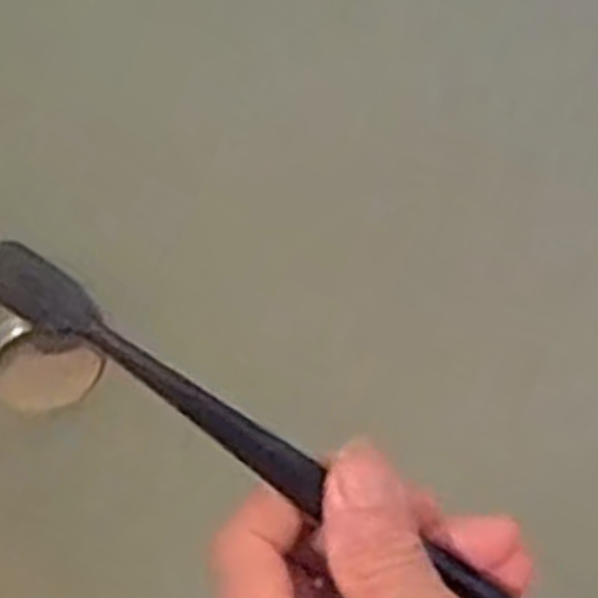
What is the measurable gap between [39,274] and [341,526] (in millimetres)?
93

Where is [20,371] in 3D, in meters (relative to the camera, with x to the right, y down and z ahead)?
(-0.070, 0.018, 0.273)

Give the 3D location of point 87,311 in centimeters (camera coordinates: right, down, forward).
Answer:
(-4.8, 0.3, 24.6)

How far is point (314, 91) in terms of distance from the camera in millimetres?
434

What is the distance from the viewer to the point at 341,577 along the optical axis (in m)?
0.258

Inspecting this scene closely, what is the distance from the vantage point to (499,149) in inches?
17.44

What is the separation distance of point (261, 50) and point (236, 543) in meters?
0.232

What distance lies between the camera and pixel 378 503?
10.40 inches

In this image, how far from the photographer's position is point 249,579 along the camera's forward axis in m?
0.249

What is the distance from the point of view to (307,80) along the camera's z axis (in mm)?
432

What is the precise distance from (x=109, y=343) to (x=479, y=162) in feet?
0.793

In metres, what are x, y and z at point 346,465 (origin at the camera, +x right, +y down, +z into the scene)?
(0.012, 0.041, 0.268)

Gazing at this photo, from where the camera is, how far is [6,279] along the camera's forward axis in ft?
0.788

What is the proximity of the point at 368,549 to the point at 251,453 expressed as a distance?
36 mm

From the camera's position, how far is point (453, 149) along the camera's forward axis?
44.5cm

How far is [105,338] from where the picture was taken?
0.812 feet
